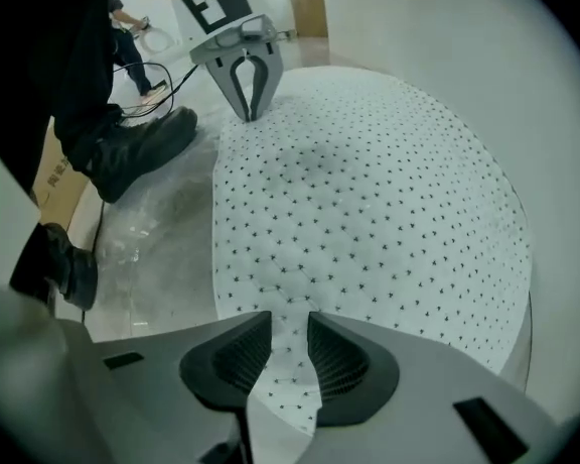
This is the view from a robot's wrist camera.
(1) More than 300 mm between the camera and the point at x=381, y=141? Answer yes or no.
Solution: no
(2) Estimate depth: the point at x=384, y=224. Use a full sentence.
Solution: The picture puts the point at x=384, y=224 at a depth of 114 mm.
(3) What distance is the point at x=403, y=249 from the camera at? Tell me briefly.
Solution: The depth of the point at x=403, y=249 is 104 mm.
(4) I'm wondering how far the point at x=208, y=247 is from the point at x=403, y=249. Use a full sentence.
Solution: The point at x=403, y=249 and the point at x=208, y=247 sit about 173 mm from each other.
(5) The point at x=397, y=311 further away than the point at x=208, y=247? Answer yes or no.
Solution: no
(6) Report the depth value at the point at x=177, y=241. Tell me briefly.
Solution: The camera depth at the point at x=177, y=241 is 150 mm.
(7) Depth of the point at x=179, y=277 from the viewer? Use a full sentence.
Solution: The point at x=179, y=277 appears at a camera distance of 133 mm.
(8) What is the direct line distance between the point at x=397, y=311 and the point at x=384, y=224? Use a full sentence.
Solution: Between the point at x=397, y=311 and the point at x=384, y=224, the distance is 68 mm.
